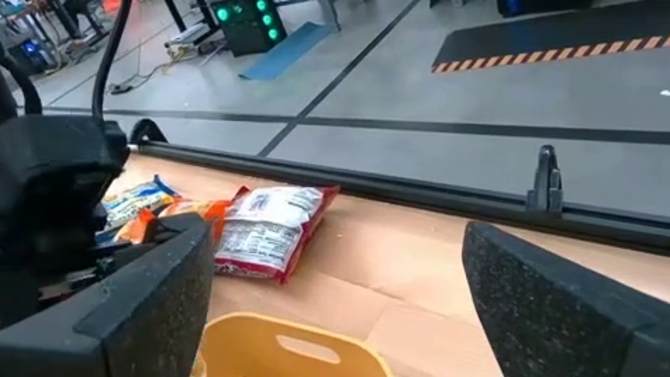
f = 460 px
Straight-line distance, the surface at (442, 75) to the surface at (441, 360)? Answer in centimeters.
Approximately 226.4 cm.
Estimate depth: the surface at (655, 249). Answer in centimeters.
Approximately 34.1 cm.
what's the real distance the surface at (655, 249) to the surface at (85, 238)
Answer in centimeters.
Approximately 37.1 cm.
